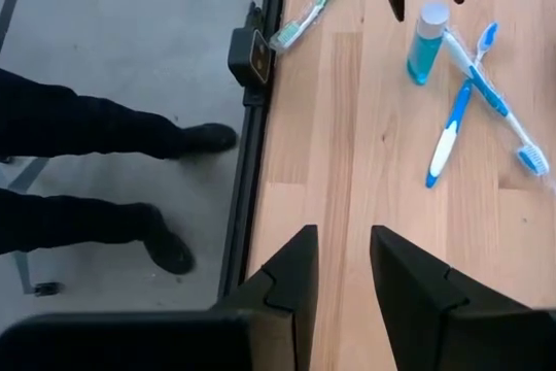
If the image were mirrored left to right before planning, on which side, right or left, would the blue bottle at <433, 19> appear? Left
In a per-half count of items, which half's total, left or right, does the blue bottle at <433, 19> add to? Right
